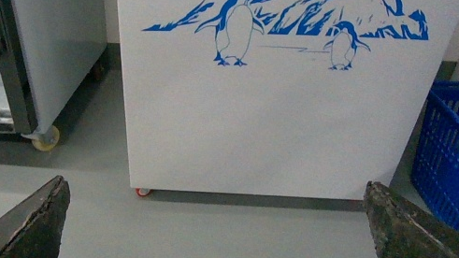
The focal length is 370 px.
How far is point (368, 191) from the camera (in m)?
0.102
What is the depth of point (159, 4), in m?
0.543
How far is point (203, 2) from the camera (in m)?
0.536
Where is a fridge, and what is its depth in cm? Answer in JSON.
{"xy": [290, 13], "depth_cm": 53.2}
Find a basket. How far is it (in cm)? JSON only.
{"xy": [448, 163], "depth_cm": 69.7}
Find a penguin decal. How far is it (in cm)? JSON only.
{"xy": [344, 46], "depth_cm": 54.9}
